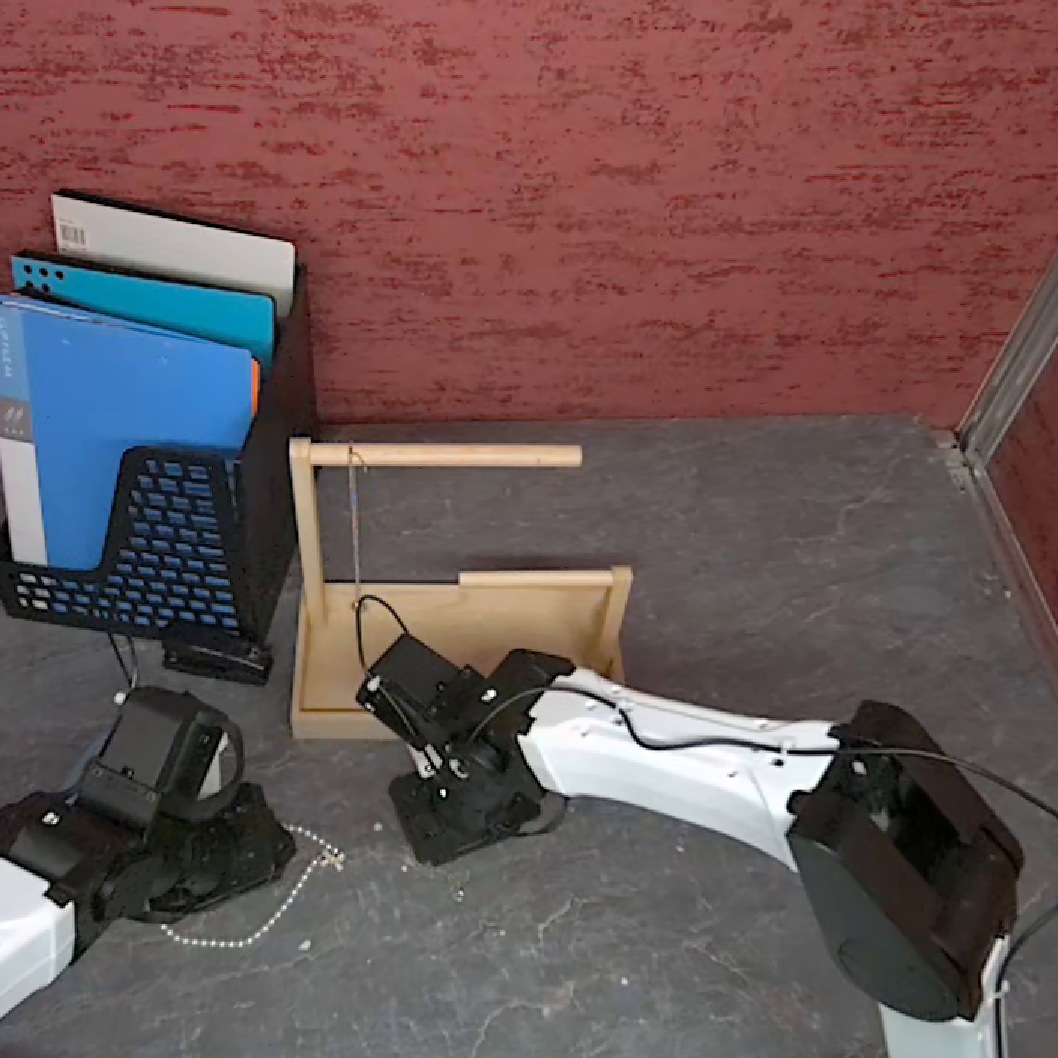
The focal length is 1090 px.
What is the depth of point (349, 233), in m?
1.07
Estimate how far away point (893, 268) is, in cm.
110.3
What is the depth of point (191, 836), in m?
0.69
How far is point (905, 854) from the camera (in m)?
0.54
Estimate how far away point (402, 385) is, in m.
1.22
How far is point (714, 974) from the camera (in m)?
0.86
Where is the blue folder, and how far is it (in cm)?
(72, 392), 90.2 cm
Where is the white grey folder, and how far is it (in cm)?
(131, 239), 100.1 cm
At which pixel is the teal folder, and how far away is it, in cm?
(214, 316), 93.1 cm
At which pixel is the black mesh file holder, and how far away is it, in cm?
(206, 556), 94.2 cm
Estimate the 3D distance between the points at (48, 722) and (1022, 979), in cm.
84.7
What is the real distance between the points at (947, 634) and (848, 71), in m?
0.54
